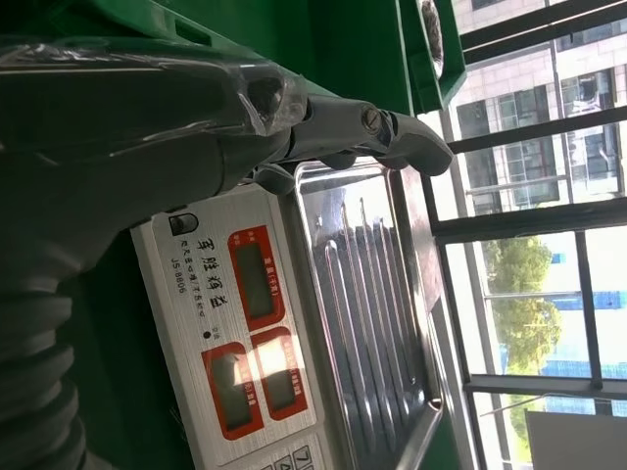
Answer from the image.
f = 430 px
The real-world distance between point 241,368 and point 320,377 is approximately 0.06 meters.
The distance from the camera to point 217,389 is 0.28 meters.
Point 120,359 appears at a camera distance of 0.27 meters.
